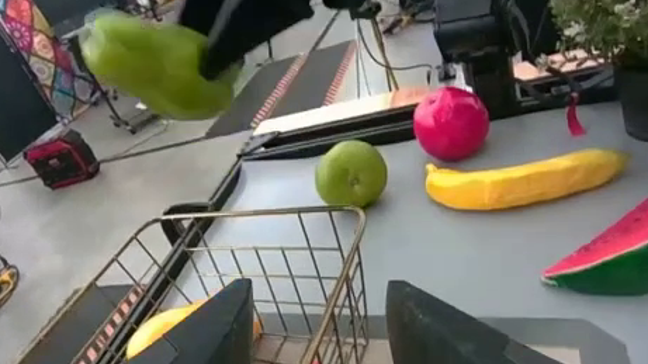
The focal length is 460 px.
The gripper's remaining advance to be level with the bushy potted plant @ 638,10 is 28.2 cm.
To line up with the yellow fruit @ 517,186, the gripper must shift right.
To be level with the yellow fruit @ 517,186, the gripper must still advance 30.4 cm.
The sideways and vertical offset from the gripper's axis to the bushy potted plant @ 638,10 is 26.3 cm right and 8.8 cm up.
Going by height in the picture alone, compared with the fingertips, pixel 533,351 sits lower.
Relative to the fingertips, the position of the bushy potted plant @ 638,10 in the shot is higher.
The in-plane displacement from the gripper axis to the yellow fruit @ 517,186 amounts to 20.7 cm right and 5.8 cm down.
